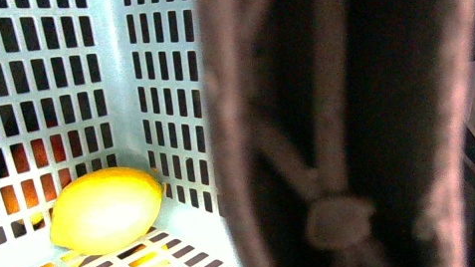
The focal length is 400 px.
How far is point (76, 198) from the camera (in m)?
0.291
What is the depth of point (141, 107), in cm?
31.4
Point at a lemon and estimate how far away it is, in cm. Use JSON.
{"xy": [105, 210], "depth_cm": 29.2}
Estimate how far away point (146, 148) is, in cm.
33.0
